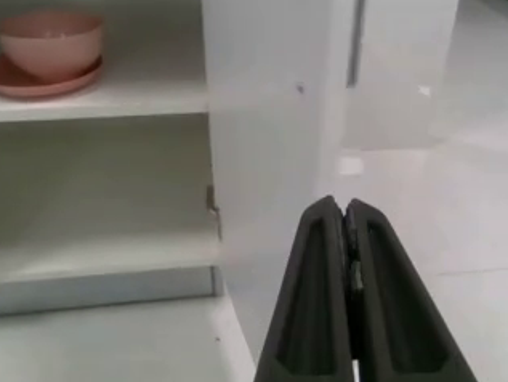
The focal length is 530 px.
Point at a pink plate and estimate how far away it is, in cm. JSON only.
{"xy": [0, 74], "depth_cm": 72.3}
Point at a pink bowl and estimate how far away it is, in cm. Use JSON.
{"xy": [50, 39], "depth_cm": 67.4}
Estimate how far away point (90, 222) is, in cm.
93.9
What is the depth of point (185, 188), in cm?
101.3
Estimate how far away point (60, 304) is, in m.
0.926
